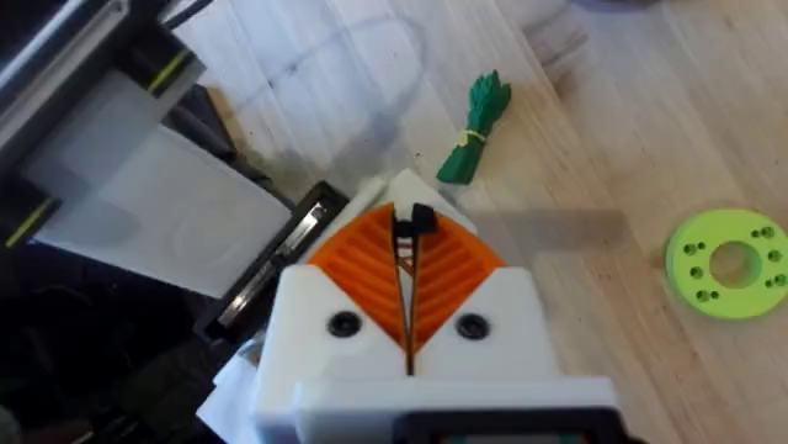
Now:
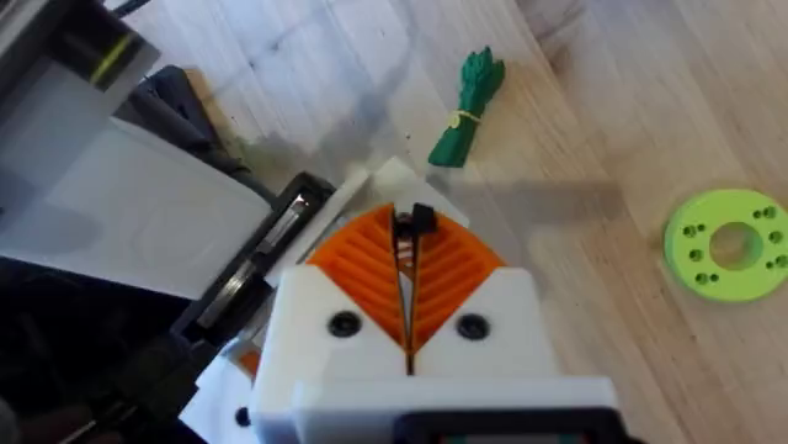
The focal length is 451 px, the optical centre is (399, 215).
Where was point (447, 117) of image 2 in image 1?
[456, 137]
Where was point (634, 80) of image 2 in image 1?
[635, 104]
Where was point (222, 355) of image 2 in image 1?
[239, 355]
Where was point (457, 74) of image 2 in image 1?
[466, 96]
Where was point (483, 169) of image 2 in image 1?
[490, 187]
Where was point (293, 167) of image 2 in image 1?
[309, 180]
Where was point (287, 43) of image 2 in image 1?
[305, 64]
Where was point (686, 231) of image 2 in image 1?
[686, 249]
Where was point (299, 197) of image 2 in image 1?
[318, 204]
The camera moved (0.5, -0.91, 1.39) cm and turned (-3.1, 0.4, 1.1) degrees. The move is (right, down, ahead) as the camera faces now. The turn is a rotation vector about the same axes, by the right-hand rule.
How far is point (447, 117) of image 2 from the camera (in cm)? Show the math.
In image 1: (456, 137)
Lens distortion: small
Without the rotation = (456, 137) rotated by (3.1, -0.4, -1.1) degrees = (452, 111)
Parallax in y = 111 - 117 = -6 px, too small to triangulate
Depth by eye ~ 39.0 cm
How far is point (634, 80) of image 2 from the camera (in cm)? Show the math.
In image 1: (635, 104)
Lens distortion: small
Without the rotation = (635, 104) rotated by (3.1, -0.4, -1.1) degrees = (632, 74)
Parallax in y = 74 - 80 = -6 px, too small to triangulate
Depth by eye ~ 36.8 cm
